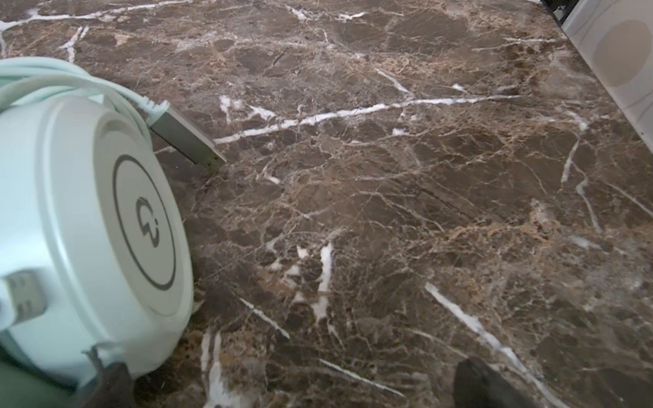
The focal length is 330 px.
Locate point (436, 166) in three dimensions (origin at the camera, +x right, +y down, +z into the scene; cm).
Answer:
(7.0, -2.4, 22.5)

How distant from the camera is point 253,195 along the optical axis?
0.20 metres

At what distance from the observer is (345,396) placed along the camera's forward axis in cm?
15.3

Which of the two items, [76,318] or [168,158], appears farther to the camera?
[168,158]

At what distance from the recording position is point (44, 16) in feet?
0.86

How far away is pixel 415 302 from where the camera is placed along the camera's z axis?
7.02 inches

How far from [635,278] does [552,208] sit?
50 millimetres

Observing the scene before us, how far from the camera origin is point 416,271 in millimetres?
187

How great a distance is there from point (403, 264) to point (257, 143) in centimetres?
11.5

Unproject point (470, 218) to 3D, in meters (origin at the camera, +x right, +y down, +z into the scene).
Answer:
(0.084, 0.007, 0.208)

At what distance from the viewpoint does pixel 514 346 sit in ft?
0.57

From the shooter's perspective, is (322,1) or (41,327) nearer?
(41,327)

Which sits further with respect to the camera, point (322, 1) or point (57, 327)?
point (322, 1)

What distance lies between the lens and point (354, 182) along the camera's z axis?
0.21 m

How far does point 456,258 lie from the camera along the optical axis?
0.19m

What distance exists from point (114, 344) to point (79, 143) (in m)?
0.06

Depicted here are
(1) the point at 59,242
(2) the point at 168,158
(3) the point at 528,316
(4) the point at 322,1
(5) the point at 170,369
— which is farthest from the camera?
(4) the point at 322,1

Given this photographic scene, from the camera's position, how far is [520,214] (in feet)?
0.70

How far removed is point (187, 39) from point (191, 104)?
0.07m

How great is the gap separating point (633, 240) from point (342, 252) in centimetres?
17.0

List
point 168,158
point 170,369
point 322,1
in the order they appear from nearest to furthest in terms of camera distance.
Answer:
point 170,369 → point 168,158 → point 322,1

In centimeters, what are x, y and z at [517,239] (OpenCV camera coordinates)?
(10.8, 1.8, 20.4)

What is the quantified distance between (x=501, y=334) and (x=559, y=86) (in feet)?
0.67
